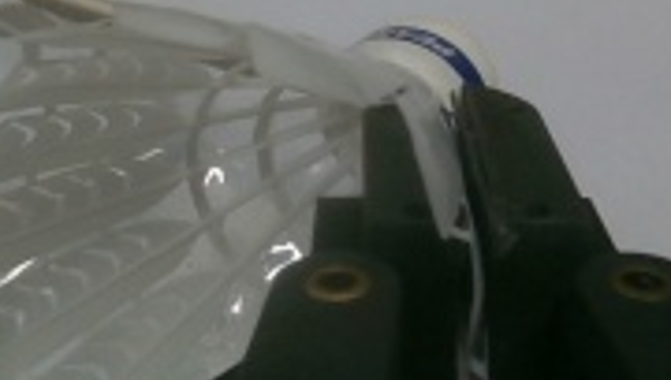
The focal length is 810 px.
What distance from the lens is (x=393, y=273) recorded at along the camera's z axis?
0.247ft

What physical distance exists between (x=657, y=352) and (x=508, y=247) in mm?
18

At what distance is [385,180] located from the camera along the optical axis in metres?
0.092

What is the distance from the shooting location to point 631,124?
41.8 centimetres

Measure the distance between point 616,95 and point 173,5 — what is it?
0.236 meters

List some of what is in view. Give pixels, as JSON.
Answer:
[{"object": "shuttlecock", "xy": [191, 162]}]

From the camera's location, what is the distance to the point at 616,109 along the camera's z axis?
16.53 inches

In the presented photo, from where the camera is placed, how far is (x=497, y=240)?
0.079 meters

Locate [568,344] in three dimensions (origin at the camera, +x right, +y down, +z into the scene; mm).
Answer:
(21, 14, 74)

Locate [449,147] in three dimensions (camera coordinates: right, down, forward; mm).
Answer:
(16, -6, 115)

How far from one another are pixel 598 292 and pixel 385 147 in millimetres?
38

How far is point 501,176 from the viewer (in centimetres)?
8.8

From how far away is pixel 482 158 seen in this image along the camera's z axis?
3.69 inches

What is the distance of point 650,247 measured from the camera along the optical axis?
395 millimetres
